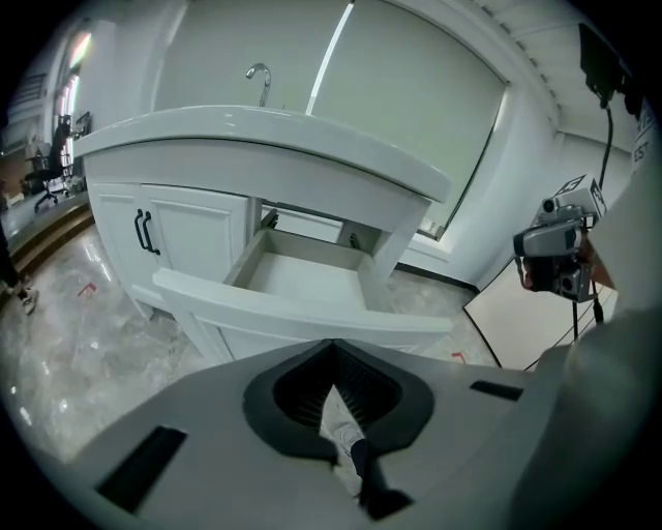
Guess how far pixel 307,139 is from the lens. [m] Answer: 0.184 metres
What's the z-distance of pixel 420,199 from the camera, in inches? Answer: 10.7 inches
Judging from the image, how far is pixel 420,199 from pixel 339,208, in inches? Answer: 6.4 inches
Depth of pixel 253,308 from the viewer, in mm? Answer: 120 millimetres
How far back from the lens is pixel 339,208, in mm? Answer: 283 millimetres
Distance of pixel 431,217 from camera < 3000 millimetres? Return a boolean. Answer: true
